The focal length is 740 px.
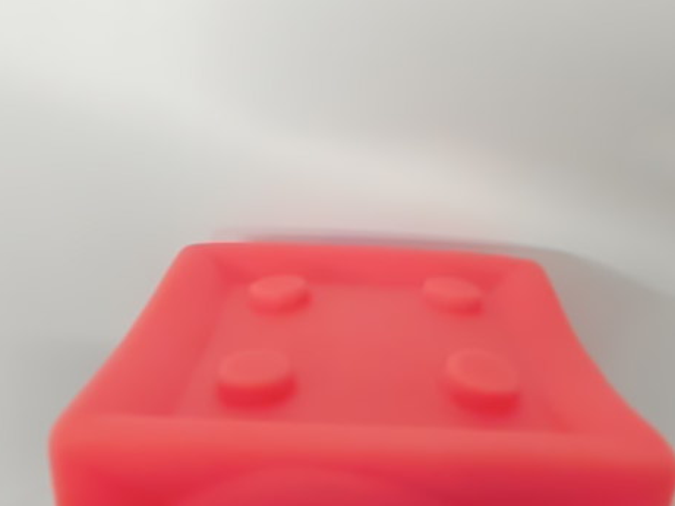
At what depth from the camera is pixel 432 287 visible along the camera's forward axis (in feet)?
0.323

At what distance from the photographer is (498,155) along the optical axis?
0.376 feet

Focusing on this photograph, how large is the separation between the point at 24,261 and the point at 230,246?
1.57 inches

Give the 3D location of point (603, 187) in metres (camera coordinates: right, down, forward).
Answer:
(0.042, -0.010, 0.116)

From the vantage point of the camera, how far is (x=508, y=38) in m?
0.110

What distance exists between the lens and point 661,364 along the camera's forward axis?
12.4 cm

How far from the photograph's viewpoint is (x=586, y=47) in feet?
0.359

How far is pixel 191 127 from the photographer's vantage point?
0.115m

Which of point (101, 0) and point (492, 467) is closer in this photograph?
point (492, 467)

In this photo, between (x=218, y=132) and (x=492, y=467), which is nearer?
(x=492, y=467)

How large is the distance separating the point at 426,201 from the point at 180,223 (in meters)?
0.039

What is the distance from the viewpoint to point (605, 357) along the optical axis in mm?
124

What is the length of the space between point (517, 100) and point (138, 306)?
0.069 m

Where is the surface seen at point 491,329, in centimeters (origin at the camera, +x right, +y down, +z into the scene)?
(1.9, 1.0, 9.2)

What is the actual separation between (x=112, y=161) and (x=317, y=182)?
0.032 meters

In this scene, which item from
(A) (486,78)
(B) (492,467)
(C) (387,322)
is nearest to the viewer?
(B) (492,467)

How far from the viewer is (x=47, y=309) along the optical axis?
0.125m

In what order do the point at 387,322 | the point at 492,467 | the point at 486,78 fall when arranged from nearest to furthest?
1. the point at 492,467
2. the point at 387,322
3. the point at 486,78

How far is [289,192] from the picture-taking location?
11.8 cm

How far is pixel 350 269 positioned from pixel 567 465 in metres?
0.043

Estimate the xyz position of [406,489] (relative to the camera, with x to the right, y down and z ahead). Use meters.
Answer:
(0.006, 0.022, 0.068)

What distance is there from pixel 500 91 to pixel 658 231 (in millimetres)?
35

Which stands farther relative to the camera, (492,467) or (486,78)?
(486,78)
